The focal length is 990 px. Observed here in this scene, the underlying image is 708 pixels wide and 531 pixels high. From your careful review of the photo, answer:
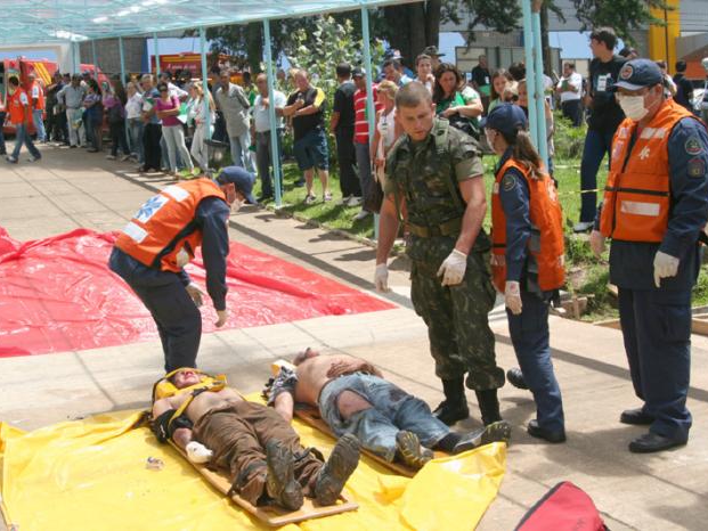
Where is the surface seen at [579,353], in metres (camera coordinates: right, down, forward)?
(1.60, 0.63, 7.02)

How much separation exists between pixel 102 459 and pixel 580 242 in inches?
222

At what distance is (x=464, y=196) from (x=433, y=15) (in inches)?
782

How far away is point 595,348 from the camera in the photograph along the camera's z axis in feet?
23.5

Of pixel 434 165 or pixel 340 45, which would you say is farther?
pixel 340 45

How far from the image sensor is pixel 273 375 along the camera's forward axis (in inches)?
269

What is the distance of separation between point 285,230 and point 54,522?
27.7ft

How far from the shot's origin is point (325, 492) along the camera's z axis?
423 cm

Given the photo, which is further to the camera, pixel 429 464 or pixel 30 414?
pixel 30 414

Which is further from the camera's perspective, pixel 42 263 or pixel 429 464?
pixel 42 263

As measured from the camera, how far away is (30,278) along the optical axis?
910 cm

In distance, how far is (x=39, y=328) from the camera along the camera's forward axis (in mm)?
8106

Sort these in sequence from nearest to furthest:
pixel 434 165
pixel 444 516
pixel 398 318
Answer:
pixel 444 516 < pixel 434 165 < pixel 398 318

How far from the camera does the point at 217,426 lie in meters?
4.82

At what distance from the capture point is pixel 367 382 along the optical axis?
17.2 ft

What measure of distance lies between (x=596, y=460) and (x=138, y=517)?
2.23 meters

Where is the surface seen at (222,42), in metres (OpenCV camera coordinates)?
(-4.34, -7.38, 32.62)

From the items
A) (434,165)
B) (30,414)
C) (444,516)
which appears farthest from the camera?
(30,414)

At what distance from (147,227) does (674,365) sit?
3.02m

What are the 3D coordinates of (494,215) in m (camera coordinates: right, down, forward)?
(0.75, -0.26, 5.27)

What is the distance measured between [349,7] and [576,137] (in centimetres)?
668

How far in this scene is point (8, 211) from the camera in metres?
14.6

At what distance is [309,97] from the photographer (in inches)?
525
